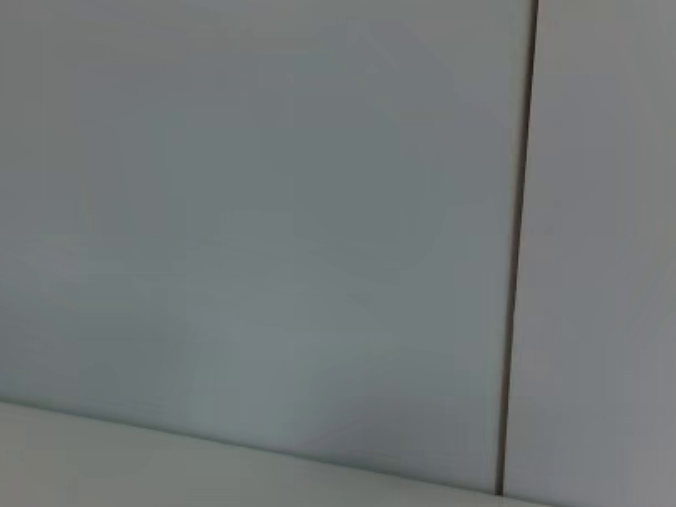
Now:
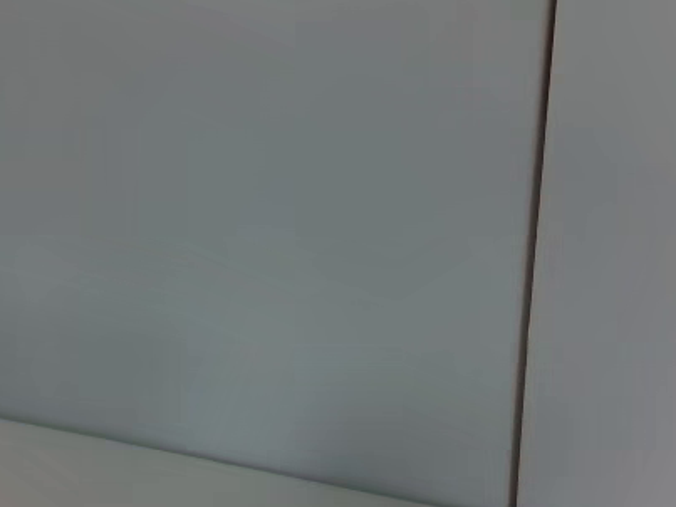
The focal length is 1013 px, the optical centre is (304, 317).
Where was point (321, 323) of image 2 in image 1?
[318, 309]
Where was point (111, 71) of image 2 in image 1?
[120, 72]
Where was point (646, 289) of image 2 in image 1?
[623, 275]
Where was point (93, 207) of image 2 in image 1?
[102, 201]
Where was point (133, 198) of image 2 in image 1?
[140, 193]
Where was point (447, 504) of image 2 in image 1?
[438, 481]
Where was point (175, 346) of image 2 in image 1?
[180, 333]
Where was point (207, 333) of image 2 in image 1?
[210, 320]
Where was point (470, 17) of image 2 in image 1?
[457, 20]
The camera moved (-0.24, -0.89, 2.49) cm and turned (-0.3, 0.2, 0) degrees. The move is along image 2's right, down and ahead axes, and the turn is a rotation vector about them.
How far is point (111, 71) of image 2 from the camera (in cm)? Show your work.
Same point in image 1: (120, 72)
Lens distortion: small
Corrected for the turn = (120, 72) rotated by (0.3, -0.2, 0) degrees = (116, 66)
Parallax in x = 116 − 111 = 5 px, too small to triangulate
Depth ≈ 45.8 cm
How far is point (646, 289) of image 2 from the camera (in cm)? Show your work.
Same point in image 1: (623, 275)
Lens distortion: small
Corrected for the turn = (623, 275) rotated by (0.3, -0.2, 0) degrees = (619, 270)
Parallax in x = 619 − 646 = -27 px
Pixels from centre = 619 − 304 = 315 px
Depth = (focal length × move right − pixels from centre × move ahead) ÷ parallax = (1013 × (-0.24) − 315 × 2.49) ÷ (-27) = (-243.12 − 784.35) ÷ (-27) = -1027.47 ÷ (-27) = 38.1 cm
